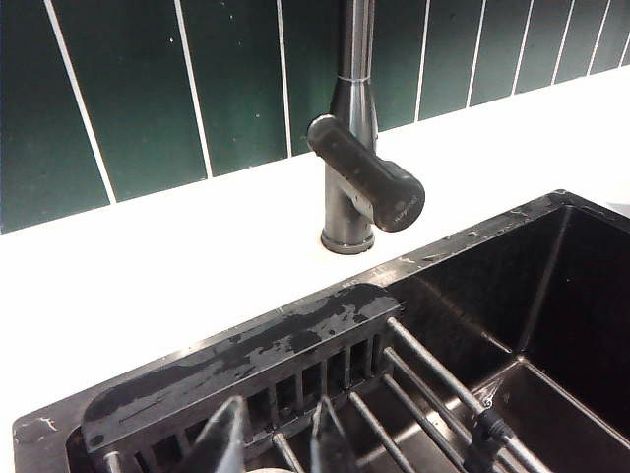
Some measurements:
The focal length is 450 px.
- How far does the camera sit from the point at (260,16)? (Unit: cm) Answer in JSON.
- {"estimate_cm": 34.3}
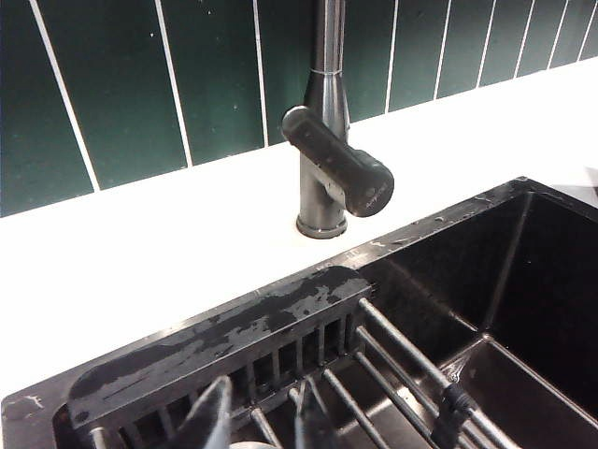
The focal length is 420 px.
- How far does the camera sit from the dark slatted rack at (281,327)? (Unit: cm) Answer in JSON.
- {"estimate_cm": 29.0}
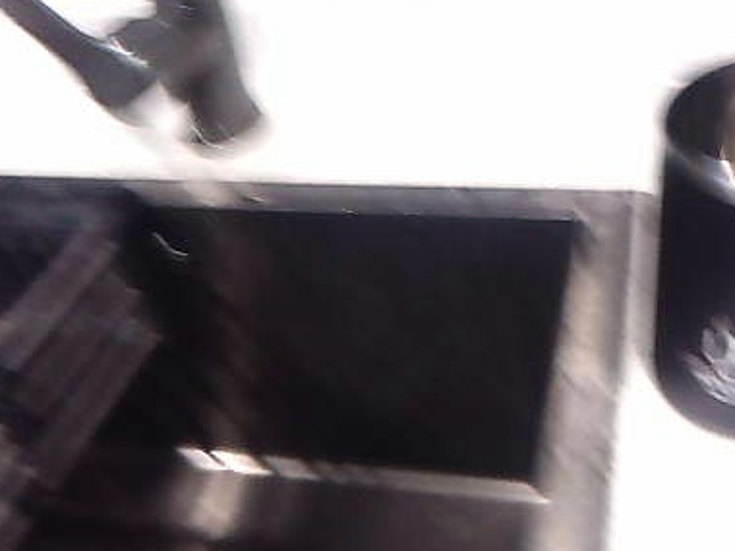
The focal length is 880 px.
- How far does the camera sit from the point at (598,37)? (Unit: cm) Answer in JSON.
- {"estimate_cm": 47.6}
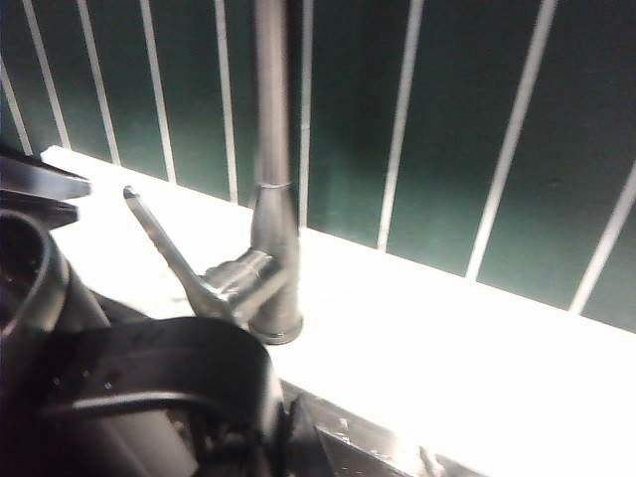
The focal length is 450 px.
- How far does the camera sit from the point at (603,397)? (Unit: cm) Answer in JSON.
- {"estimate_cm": 34.8}
